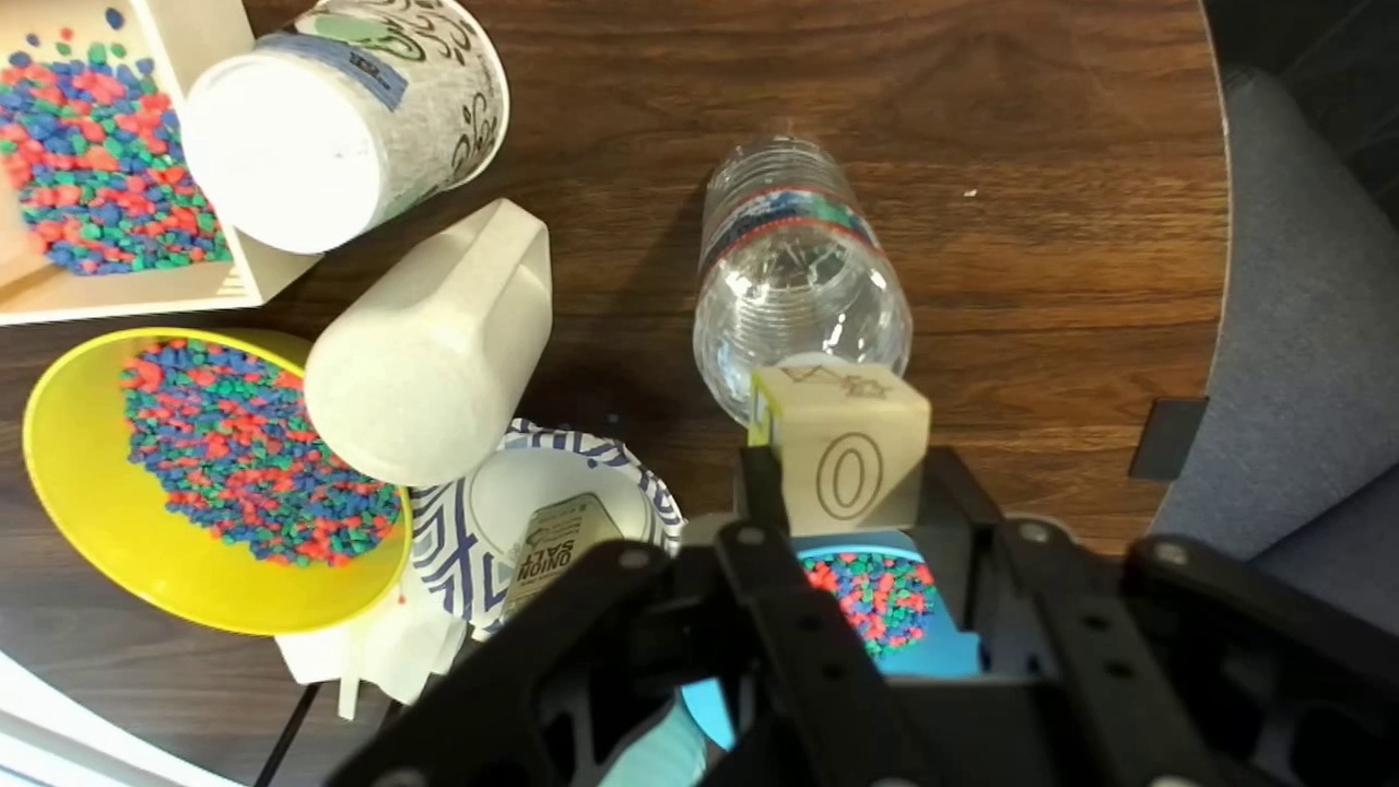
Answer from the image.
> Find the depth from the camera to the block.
0.158 metres or so.
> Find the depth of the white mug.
0.294 metres or so.
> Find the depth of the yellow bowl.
0.427 metres or so.
